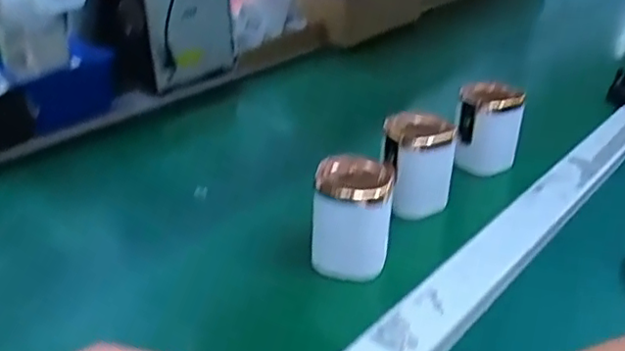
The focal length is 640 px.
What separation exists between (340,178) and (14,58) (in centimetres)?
38.2

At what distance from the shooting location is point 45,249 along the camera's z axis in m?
0.618

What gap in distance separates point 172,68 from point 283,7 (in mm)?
207

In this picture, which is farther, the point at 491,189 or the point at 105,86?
the point at 105,86

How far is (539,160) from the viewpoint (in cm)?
144.1

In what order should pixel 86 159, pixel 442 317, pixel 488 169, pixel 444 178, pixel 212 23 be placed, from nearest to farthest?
1. pixel 442 317
2. pixel 444 178
3. pixel 488 169
4. pixel 86 159
5. pixel 212 23

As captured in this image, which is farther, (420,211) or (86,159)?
(86,159)

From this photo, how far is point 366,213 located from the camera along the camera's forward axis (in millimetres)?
437

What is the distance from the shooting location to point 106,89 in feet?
2.296

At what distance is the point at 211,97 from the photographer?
2.590ft

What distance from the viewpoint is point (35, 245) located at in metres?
0.614

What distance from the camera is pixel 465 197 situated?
61.7 centimetres

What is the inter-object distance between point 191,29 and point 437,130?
33.9 cm

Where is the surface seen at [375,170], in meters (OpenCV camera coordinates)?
(0.046, -0.004, 0.467)

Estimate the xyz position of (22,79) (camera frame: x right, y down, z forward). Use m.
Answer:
(-0.281, -0.092, 0.614)

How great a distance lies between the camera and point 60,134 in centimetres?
66.6

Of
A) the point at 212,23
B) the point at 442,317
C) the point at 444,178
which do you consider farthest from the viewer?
the point at 212,23

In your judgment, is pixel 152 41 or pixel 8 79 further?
pixel 152 41

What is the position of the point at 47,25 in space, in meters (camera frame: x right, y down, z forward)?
(-0.253, -0.143, 0.607)

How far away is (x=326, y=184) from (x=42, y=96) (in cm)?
34.9

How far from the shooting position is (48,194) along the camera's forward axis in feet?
2.046

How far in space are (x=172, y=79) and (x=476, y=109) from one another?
0.345 meters

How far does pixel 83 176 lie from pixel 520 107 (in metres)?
0.435
